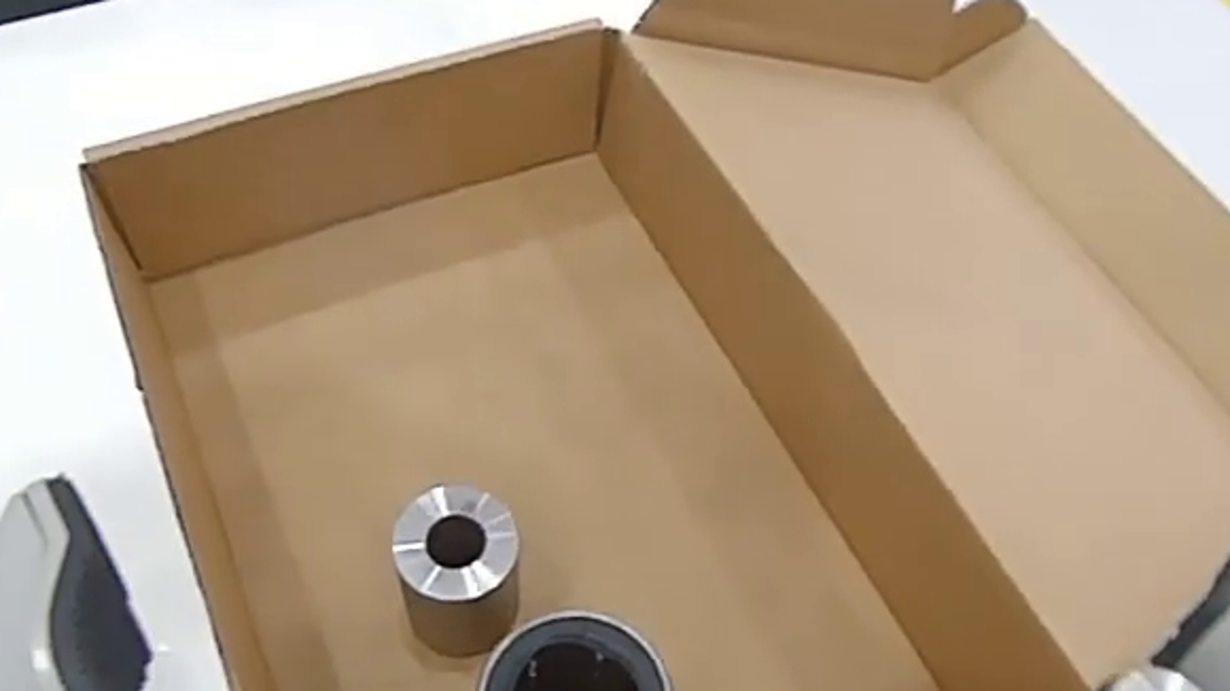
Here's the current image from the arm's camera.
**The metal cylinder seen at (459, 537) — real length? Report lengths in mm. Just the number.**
55

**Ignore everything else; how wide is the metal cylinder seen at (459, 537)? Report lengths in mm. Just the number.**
35

